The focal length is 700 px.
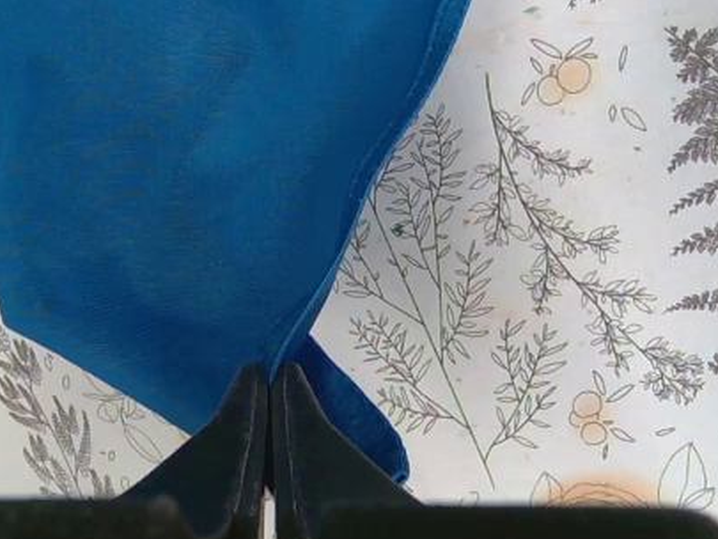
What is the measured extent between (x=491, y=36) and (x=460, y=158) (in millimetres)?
37

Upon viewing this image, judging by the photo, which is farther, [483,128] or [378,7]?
[483,128]

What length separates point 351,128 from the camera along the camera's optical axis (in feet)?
0.67

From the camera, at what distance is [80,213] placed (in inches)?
8.89

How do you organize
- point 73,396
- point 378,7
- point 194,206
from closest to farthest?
point 378,7 < point 194,206 < point 73,396

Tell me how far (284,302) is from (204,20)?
87 millimetres

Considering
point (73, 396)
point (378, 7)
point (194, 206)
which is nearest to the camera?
point (378, 7)

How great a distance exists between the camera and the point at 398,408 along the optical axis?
24.7cm

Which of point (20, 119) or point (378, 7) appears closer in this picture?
point (378, 7)

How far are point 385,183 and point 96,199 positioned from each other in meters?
0.10

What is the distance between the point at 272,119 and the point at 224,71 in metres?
0.02

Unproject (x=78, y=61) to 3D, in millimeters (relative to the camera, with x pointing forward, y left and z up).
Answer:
(215, 89, 67)

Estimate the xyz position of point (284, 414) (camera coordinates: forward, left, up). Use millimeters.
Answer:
(109, 12, -23)

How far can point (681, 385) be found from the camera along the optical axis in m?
0.23

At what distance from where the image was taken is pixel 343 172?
0.678 feet

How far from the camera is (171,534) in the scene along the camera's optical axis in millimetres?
37

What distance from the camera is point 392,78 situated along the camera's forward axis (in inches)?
7.89

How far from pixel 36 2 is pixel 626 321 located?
214 millimetres

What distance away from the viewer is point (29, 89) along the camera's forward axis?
220 millimetres

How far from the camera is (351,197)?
0.21 meters

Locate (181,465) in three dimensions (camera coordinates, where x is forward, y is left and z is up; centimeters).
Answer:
(8.7, 2.3, -2.5)

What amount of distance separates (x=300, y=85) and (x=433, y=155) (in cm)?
5.0
